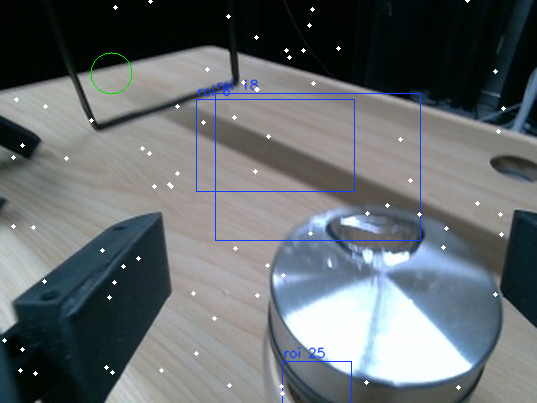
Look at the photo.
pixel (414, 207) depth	292 mm
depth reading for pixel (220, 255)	257 mm
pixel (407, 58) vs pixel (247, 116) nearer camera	pixel (247, 116)
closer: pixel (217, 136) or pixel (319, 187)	pixel (319, 187)
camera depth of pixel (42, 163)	365 mm
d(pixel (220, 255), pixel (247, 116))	231 mm
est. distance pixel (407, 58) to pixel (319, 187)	1791 mm
